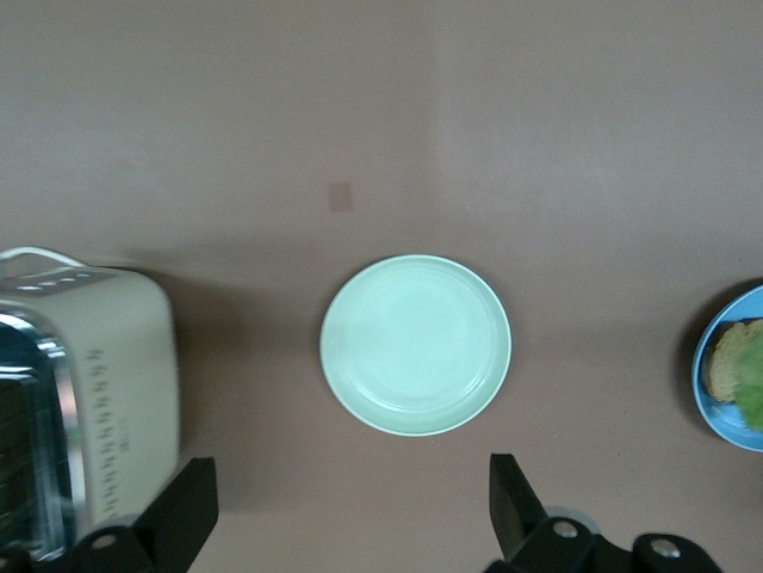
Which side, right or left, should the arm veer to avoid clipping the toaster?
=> right
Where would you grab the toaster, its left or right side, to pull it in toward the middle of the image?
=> right
